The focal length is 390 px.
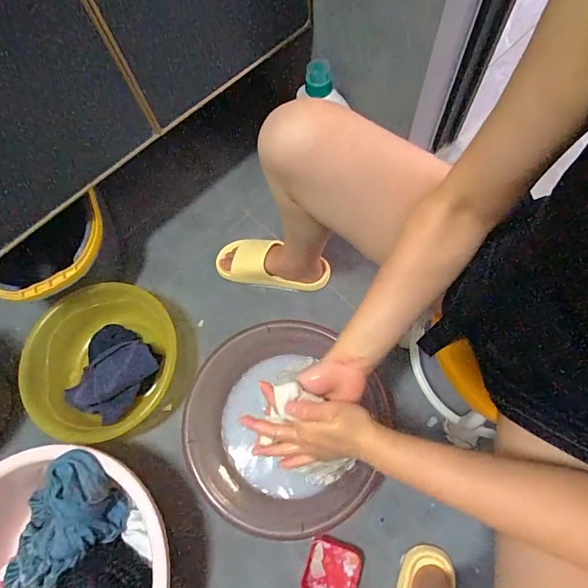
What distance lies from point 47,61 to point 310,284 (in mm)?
580

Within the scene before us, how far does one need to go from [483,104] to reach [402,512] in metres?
0.996

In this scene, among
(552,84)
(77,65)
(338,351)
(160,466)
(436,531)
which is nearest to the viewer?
(552,84)

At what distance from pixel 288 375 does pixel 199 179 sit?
1.717ft

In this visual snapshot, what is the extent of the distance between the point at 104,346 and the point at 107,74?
51.0 cm

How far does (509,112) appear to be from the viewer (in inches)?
12.51

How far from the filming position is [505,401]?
1.551 feet

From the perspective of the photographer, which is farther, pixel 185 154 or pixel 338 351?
pixel 185 154

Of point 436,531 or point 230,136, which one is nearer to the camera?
point 436,531

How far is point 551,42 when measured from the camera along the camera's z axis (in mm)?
270

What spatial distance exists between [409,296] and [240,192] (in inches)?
25.43

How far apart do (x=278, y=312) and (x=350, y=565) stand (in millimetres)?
487

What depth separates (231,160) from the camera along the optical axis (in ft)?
3.131

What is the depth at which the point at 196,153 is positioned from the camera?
88.8 cm

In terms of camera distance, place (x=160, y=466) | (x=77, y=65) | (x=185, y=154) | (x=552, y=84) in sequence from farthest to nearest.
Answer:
(x=185, y=154)
(x=160, y=466)
(x=77, y=65)
(x=552, y=84)

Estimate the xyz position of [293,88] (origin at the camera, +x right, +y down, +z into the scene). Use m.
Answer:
(-0.001, -0.453, 0.858)

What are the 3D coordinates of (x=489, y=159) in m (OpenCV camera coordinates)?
(0.176, -0.121, 0.350)

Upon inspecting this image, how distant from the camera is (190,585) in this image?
70.1 cm

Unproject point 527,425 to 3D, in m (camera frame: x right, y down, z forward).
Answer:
(0.268, 0.151, 0.445)

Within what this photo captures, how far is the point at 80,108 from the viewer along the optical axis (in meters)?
0.631

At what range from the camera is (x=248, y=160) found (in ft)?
3.193

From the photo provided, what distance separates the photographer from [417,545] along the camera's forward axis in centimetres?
67.7

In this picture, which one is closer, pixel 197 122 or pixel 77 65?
pixel 77 65
